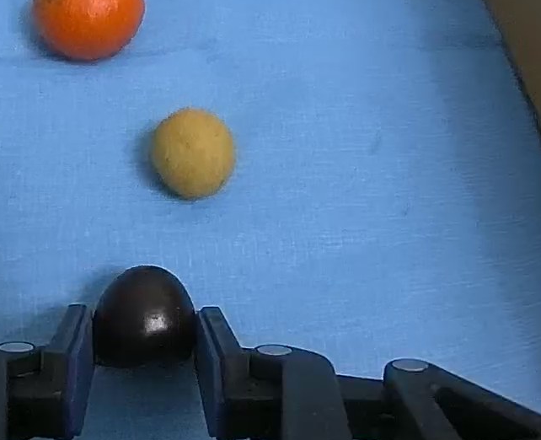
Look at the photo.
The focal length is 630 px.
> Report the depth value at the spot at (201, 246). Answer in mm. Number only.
191
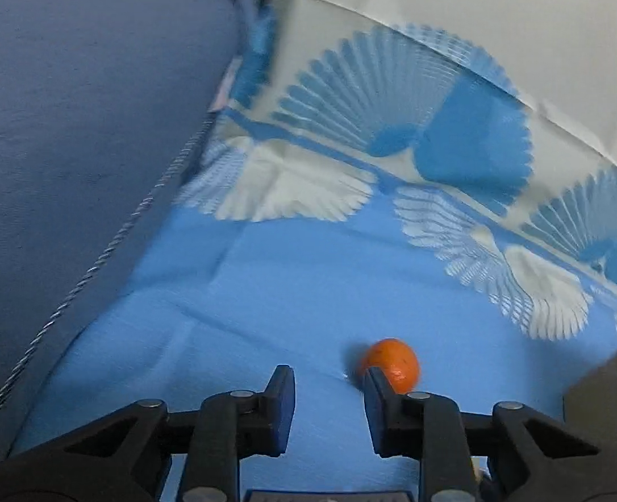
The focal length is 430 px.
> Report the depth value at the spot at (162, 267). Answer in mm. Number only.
281
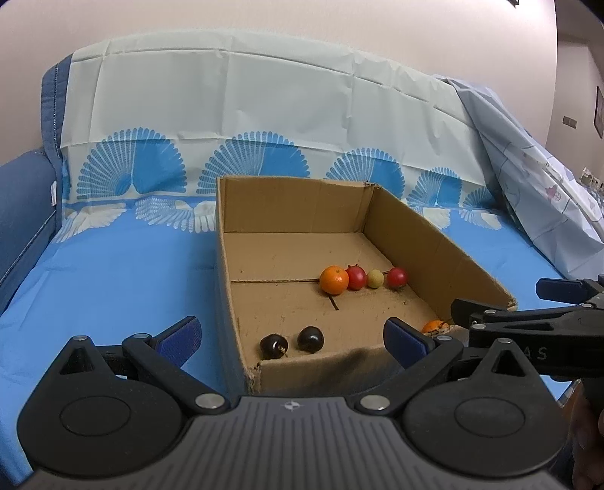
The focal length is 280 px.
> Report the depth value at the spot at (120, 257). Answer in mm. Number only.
410
